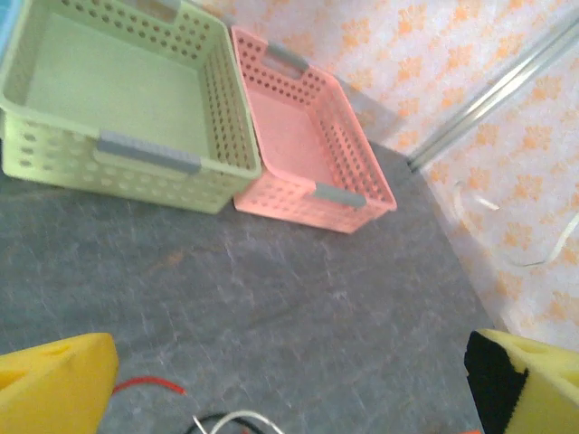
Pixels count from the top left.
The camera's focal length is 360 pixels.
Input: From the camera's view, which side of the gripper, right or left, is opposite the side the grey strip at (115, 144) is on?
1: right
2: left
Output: 1
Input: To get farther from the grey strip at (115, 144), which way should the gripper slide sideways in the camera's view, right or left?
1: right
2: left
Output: 1
